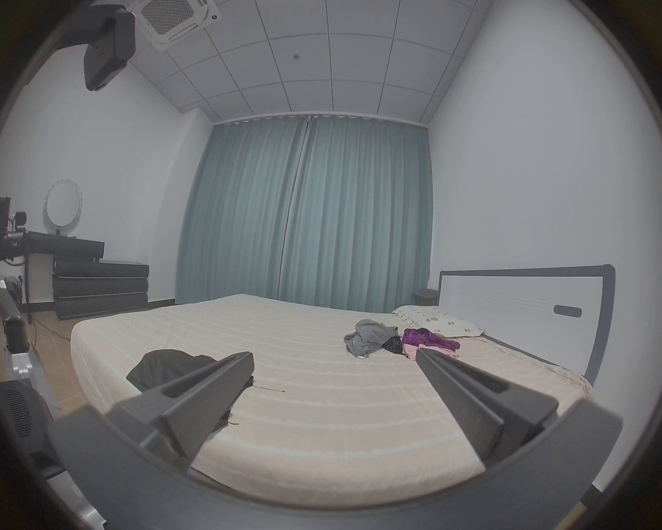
**Question:** Say the depth of pixel (171,277).
(A) 3.99 m
(B) 1.98 m
**Answer:** (B) 1.98 m

**Question:** I need to know: is pixel (372,302) nearer the camera than pixel (274,332) is?
(A) No
(B) Yes
**Answer:** (A) No

**Question:** how far away is pixel (480,198) from the camera in this shot
(A) 4.23 m
(B) 8.33 m
(C) 2.15 m
(D) 1.09 m
**Answer:** (D) 1.09 m

**Question:** Give an estimate of the distance between pixel (272,183) and pixel (480,198).
(A) 0.61 m
(B) 2.17 m
(C) 0.32 m
(D) 1.15 m
**Answer:** (B) 2.17 m

**Question:** From the camera, how far is pixel (308,261)?
(A) 0.56 m
(B) 1.97 m
(C) 0.30 m
(D) 1.06 m
**Answer:** (B) 1.97 m

**Question:** Pixel (448,232) — depth?
(A) 1.57 m
(B) 0.74 m
**Answer:** (A) 1.57 m

